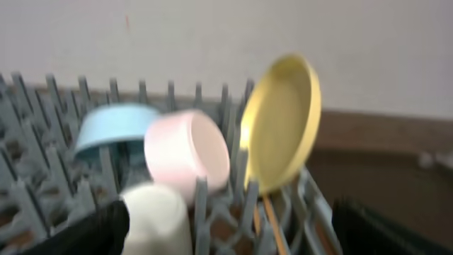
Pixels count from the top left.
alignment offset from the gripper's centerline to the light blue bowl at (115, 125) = left 122 millimeters, down 35 millimeters
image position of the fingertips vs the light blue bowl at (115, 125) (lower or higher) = lower
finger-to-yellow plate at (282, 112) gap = 246 millimeters
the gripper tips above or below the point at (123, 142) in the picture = below
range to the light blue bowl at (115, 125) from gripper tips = 201 millimeters
